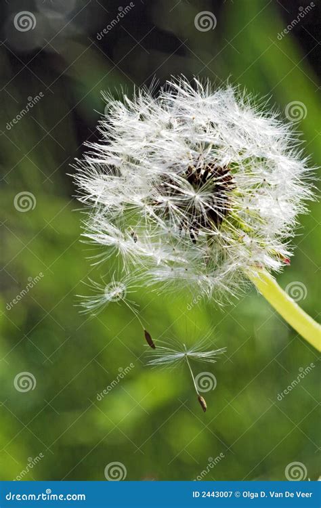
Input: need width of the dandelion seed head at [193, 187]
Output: 1.4 inches
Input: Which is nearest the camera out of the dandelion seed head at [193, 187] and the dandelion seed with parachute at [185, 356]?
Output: The dandelion seed head
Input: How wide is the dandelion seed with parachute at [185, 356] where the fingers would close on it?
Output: 0.5 inches
